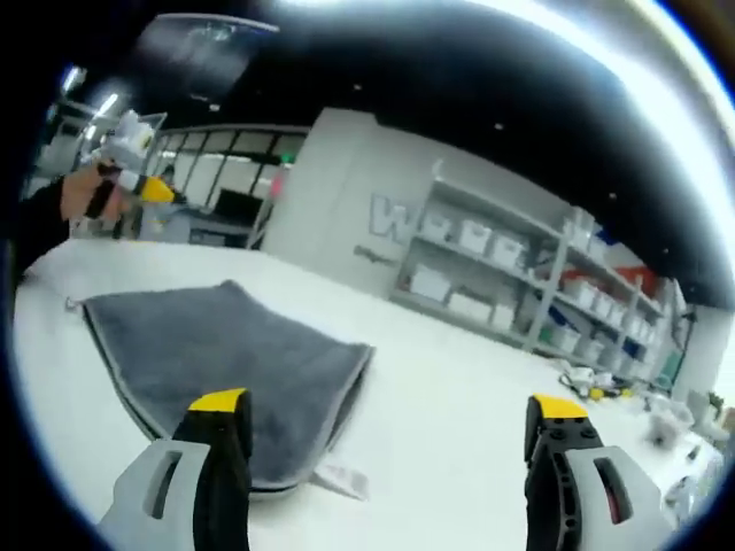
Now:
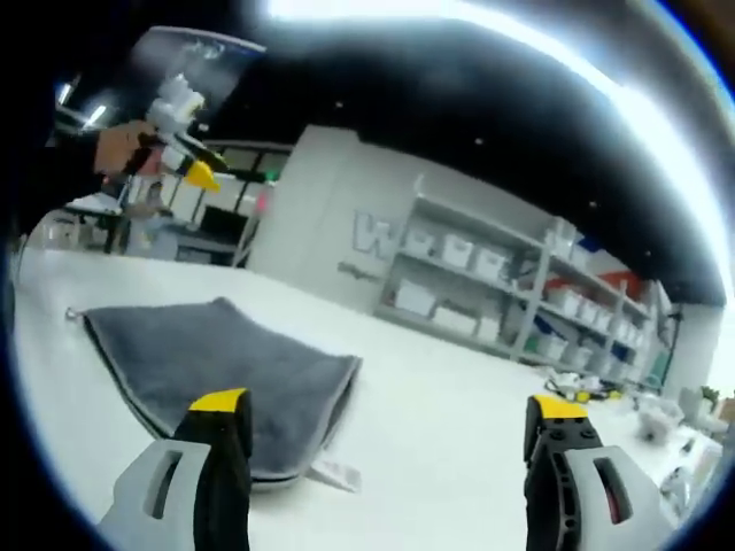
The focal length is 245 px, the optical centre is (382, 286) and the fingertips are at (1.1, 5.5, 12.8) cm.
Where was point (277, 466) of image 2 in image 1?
[276, 475]
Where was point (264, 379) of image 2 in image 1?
[271, 370]
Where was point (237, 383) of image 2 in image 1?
[241, 375]
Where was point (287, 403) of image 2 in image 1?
[294, 395]
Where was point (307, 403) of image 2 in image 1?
[315, 396]
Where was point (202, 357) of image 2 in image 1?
[206, 344]
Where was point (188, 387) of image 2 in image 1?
[186, 380]
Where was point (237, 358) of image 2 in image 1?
[243, 346]
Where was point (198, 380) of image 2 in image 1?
[196, 372]
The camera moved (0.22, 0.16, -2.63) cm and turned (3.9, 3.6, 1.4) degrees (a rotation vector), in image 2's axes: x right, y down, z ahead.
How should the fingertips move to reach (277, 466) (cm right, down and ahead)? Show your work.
In image 1: (276, 475)
Lens distortion: too large to triangulate
Depth: about 13.3 cm
Right of the camera: about -7.9 cm
Down from the camera: about 13.5 cm
Offset = (right, down, depth) - fingertips = (-7.9, 13.5, 13.3) - (1.1, 5.5, 12.8) = (-9.0, 8.0, 0.5) cm
Between the fingers? no
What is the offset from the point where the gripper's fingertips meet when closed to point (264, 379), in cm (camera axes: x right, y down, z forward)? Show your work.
In image 1: (271, 370)
Lens distortion: too large to triangulate
Depth: about 26.7 cm
Right of the camera: about -14.9 cm
Down from the camera: about 11.7 cm
Offset = (right, down, depth) - fingertips = (-14.9, 11.7, 26.7) - (1.1, 5.5, 12.8) = (-16.0, 6.2, 13.9) cm
Between the fingers? no
